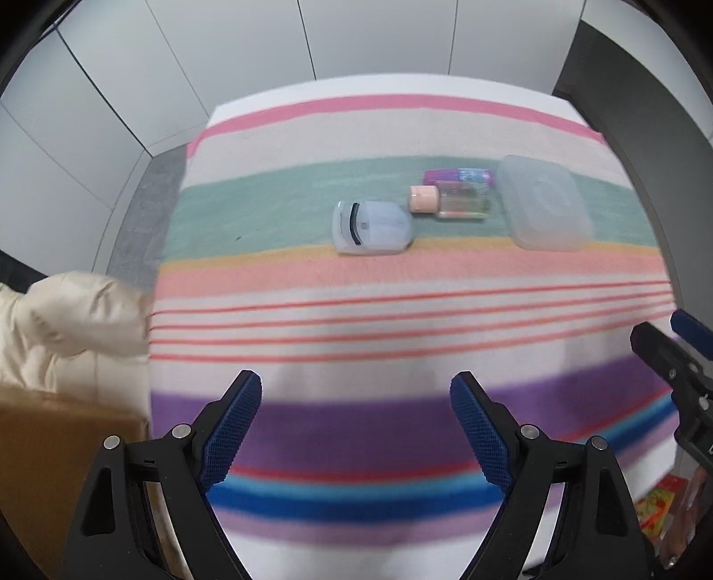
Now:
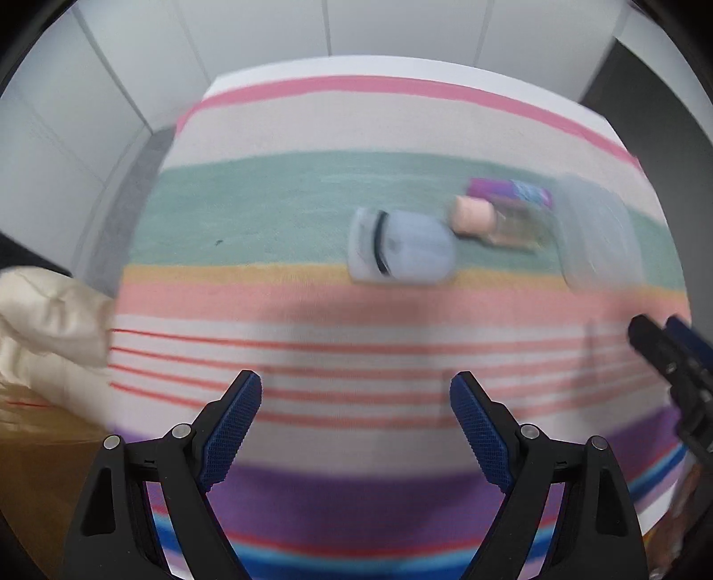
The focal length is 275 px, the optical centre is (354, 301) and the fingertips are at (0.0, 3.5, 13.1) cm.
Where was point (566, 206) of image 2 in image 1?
[507, 182]
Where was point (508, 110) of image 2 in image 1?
[463, 109]
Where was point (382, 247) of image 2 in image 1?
[355, 227]
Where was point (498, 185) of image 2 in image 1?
[446, 173]
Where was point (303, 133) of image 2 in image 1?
[294, 150]
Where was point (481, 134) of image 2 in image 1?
[437, 134]
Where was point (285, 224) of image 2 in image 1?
[287, 220]
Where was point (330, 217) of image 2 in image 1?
[320, 211]
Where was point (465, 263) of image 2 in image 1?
[422, 234]
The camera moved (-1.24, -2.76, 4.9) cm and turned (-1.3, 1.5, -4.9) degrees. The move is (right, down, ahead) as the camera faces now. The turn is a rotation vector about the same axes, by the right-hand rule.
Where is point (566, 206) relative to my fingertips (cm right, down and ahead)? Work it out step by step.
In image 1: (507, 182)
Lens distortion: too large to triangulate
Depth by eye ~ 14.1 cm
Right of the camera ~ 14.8 cm
Down from the camera ~ -6.7 cm
From the fingertips = (right, down, depth) - fingertips = (14.8, -6.7, 14.1) - (0.0, 3.5, 13.1) = (14.8, -10.2, 1.0) cm
Between the fingers? no
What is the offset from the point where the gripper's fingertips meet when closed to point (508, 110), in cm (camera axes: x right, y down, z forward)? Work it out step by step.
In image 1: (463, 109)
Lens distortion: too large to triangulate
Depth by eye ~ 18.0 cm
Right of the camera ~ 14.4 cm
Down from the camera ~ -17.9 cm
From the fingertips = (right, down, depth) - fingertips = (14.4, -17.9, 18.0) - (0.0, 3.5, 13.1) = (14.4, -21.4, 4.9) cm
Between the fingers? no
